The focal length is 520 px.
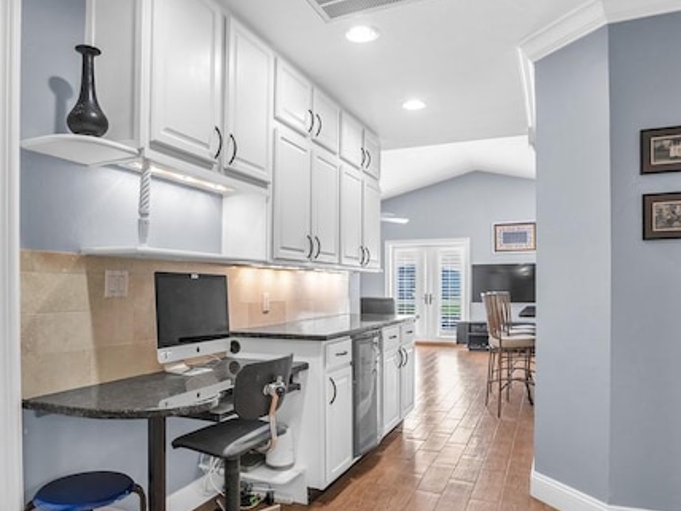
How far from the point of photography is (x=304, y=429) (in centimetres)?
281

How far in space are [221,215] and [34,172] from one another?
119cm

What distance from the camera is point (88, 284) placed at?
2.14 meters

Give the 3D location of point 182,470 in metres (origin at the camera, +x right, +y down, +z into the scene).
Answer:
(-0.82, 1.11, 2.64)

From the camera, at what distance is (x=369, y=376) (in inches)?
134

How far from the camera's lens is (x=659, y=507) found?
2440 mm

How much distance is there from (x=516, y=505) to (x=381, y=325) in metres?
1.35

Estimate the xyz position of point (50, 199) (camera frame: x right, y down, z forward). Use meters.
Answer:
(-1.12, -0.21, 2.00)

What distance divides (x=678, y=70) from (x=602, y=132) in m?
0.41

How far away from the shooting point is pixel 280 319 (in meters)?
3.74

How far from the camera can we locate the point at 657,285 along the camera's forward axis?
8.22 ft

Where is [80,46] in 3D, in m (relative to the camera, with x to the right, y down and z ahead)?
(-0.98, -0.78, 1.99)

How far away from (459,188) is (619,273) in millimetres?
8145

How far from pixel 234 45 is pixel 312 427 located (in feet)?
6.63

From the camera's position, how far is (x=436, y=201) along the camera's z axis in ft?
35.0

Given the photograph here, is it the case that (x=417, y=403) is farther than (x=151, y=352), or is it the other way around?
(x=417, y=403)

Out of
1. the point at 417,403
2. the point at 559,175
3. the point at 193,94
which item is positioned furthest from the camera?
the point at 417,403

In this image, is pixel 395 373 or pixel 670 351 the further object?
pixel 395 373

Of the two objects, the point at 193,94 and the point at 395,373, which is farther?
the point at 395,373

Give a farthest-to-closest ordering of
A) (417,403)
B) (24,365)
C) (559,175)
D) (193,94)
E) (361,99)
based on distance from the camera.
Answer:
(417,403) > (361,99) > (559,175) > (193,94) > (24,365)

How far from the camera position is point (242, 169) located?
2750mm

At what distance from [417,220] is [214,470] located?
8.52 m

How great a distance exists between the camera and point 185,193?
9.03ft
